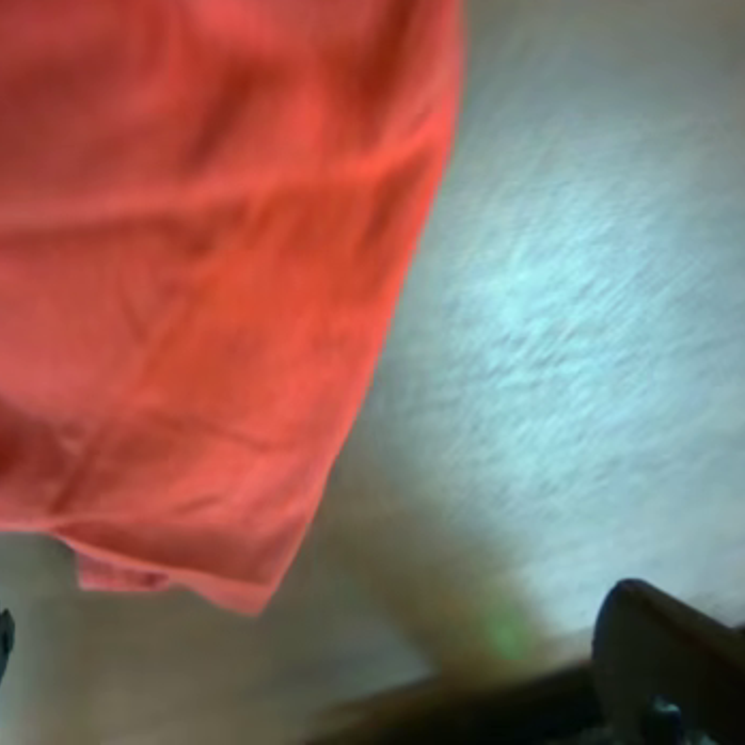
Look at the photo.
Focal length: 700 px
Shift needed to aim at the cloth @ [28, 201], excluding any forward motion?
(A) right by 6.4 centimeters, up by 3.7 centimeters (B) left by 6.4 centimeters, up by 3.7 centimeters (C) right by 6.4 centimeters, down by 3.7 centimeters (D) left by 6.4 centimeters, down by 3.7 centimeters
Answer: B
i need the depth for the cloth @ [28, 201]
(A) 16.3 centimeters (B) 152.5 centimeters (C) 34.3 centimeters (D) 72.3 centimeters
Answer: A
